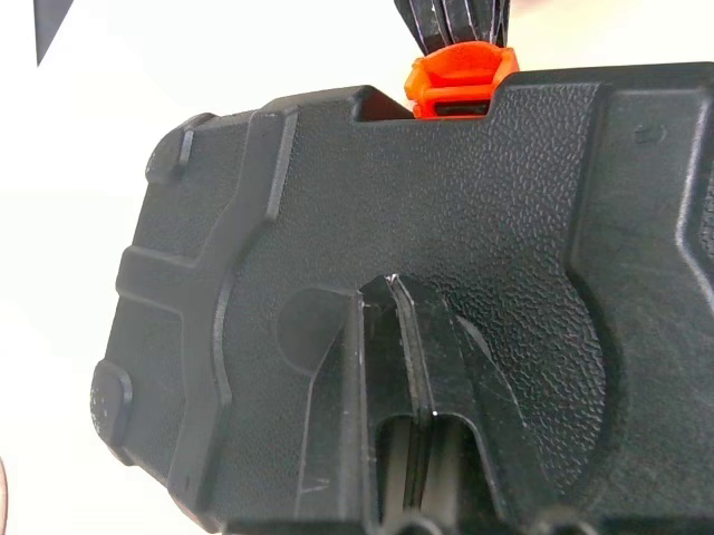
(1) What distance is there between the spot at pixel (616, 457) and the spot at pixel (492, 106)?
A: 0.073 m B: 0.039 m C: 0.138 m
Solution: A
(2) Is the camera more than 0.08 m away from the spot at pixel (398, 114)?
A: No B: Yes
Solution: B
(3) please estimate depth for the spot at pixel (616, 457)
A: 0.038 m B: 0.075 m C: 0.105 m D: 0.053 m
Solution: B
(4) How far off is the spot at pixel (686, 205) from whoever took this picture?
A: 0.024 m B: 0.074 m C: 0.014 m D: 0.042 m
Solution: B
